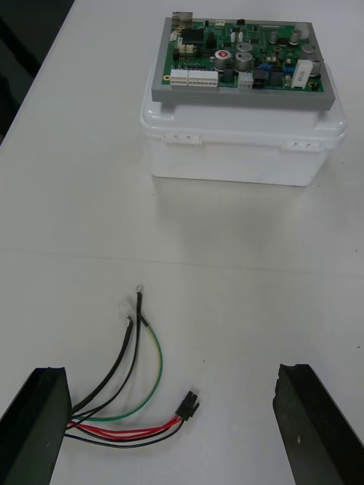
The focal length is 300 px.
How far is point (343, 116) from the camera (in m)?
0.350
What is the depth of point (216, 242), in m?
0.398
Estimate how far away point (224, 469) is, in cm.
27.5
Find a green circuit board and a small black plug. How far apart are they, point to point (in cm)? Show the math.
Green circuit board: pixel (202, 56), depth ≈ 34.7 cm
Small black plug: pixel (189, 406), depth ≈ 29.4 cm
Difference in the image plane ≈ 38.3 cm
Depth difference = 34.7 - 29.4 = 5.3 cm
Straight-line distance = sqrt(difference in the image plane^2 + depth difference^2) = sqrt(38.3^2 + 5.3^2) = 38.7 cm
